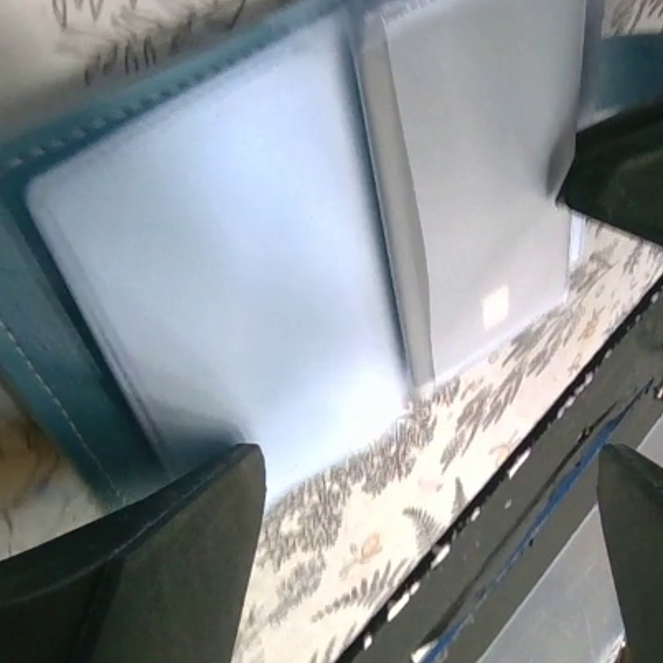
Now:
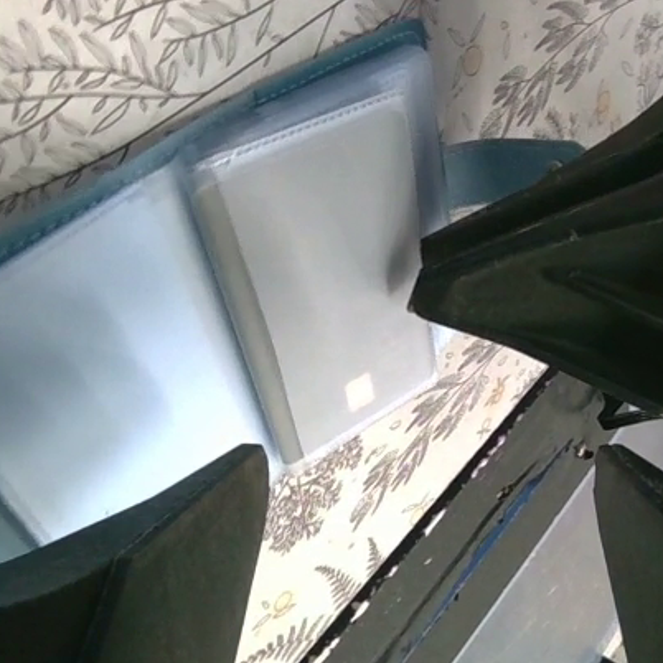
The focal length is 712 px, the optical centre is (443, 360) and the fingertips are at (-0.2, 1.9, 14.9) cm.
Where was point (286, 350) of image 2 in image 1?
[435, 250]
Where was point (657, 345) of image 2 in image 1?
out of view
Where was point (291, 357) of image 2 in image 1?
[438, 259]
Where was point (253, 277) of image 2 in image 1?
[410, 159]
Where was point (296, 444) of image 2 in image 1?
[428, 364]
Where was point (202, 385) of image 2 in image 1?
[344, 286]
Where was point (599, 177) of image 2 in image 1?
out of view
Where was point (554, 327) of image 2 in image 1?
out of view
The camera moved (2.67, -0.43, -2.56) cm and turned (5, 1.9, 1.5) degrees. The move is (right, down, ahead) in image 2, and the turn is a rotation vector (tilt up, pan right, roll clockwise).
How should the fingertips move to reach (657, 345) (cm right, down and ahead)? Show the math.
Same point in image 1: out of view, so can't triangulate
Depth: about 18.6 cm
Right of the camera = (x - centre x) * depth / focal length = (657 - 443) * 18.6 / 712 = 5.6 cm
Down from the camera = (y - centre y) * depth / focal length = (345 - 360) * 18.6 / 712 = -0.4 cm
Offset = (right, down, depth) - fingertips = (5.6, -0.4, 18.6) - (-0.2, 1.9, 14.9) = (5.8, -2.3, 3.7) cm
Would the fingertips close on that exact spot? no
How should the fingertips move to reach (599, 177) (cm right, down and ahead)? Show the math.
Same point in image 1: out of view, so can't triangulate
Depth: about 18.2 cm
Right of the camera = (x - centre x) * depth / focal length = (599 - 443) * 18.2 / 712 = 4.0 cm
Down from the camera = (y - centre y) * depth / focal length = (177 - 360) * 18.2 / 712 = -4.7 cm
Offset = (right, down, depth) - fingertips = (4.0, -4.7, 18.2) - (-0.2, 1.9, 14.9) = (4.2, -6.6, 3.3) cm
Would the fingertips close on that exact spot? no
